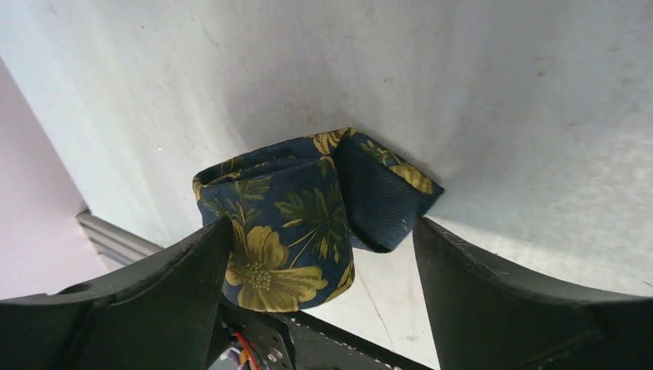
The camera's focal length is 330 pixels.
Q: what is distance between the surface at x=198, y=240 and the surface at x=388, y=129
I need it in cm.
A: ~9.0 cm
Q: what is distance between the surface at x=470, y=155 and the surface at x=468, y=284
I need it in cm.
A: ~5.9 cm
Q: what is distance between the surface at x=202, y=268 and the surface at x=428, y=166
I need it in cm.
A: ~9.9 cm
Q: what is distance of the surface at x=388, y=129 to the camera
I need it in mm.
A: Somewhere near 146 mm.
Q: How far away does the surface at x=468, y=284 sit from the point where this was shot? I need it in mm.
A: 92 mm.
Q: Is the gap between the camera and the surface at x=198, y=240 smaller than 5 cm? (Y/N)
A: N
